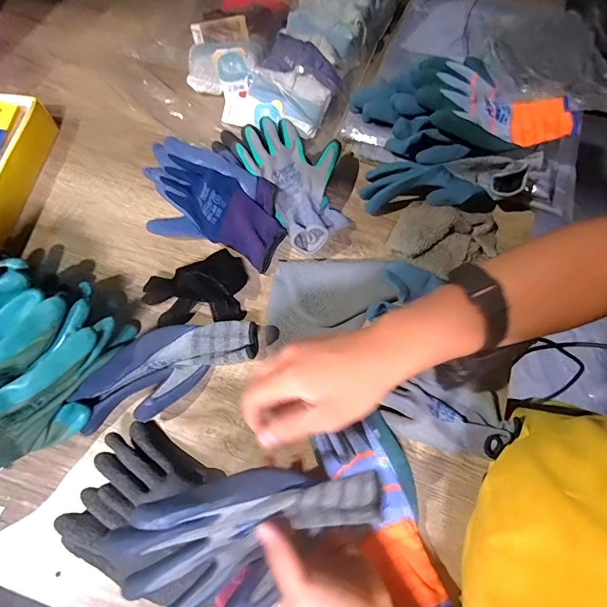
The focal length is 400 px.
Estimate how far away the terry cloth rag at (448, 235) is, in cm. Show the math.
Endpoints: (388, 235), (496, 253)
Physical size ≈ 14.8 cm
Size in pixels = √((496 - 388)² + (253 - 235)²) = 109 px
Distance = focal length × physical size / size in pixels = 400 × 14.8 / 109 = 54.3 cm
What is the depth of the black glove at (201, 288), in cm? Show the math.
Endpoints: (143, 292), (248, 282)
Physical size ≈ 13.0 cm
Size in pixels = √((248 - 143)² + (292 - 282)²) = 105 px
Distance = focal length × physical size / size in pixels = 400 × 13.0 / 105 = 49.5 cm
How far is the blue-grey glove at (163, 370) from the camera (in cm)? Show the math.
Endpoints: (80, 433), (259, 327)
Physical size ≈ 23.6 cm
Size in pixels = √((259 - 80)² + (433 - 327)²) = 208 px
Distance = focal length × physical size / size in pixels = 400 × 23.6 / 208 = 45.4 cm
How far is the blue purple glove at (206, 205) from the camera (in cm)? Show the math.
Endpoints: (144, 175), (283, 227)
Physical size ≈ 19.7 cm
Size in pixels = √((283 - 144)² + (227 - 175)²) = 148 px
Distance = focal length × physical size / size in pixels = 400 × 19.7 / 148 = 53.2 cm
